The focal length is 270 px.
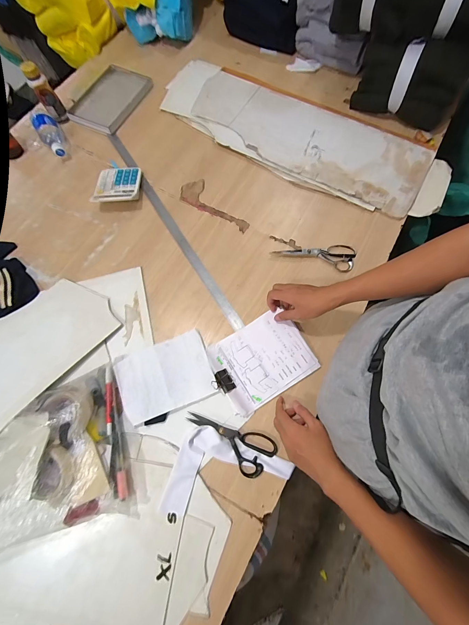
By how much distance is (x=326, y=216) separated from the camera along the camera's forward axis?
28.29 inches

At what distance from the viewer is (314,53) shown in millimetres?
897

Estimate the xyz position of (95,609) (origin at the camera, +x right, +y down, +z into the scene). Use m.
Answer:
(-0.235, 0.518, 0.487)

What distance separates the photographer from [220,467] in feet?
1.800

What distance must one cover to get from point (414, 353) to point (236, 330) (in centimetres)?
42.6

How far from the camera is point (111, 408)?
0.577 m

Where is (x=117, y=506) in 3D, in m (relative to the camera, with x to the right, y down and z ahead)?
(-0.211, 0.362, 0.519)

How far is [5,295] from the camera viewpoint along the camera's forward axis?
0.684 metres

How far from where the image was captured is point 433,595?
0.866 ft

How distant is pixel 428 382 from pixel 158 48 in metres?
1.338

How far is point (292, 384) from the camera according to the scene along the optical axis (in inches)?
23.38

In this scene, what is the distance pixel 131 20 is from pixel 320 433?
1.277 m

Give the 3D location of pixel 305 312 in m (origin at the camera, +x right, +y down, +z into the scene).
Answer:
(0.155, 0.000, 0.554)

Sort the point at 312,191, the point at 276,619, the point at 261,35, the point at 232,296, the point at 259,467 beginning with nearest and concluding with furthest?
1. the point at 259,467
2. the point at 232,296
3. the point at 312,191
4. the point at 261,35
5. the point at 276,619

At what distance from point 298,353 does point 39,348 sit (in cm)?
59.0

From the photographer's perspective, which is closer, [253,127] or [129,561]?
[129,561]

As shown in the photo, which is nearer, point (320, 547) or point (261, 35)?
point (261, 35)

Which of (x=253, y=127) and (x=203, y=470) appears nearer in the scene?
(x=203, y=470)

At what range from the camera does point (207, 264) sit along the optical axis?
72.1cm

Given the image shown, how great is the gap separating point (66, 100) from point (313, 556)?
1.948 metres

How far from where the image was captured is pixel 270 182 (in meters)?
0.784

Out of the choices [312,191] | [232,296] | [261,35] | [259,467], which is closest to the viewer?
[259,467]

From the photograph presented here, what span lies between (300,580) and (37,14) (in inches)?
94.48
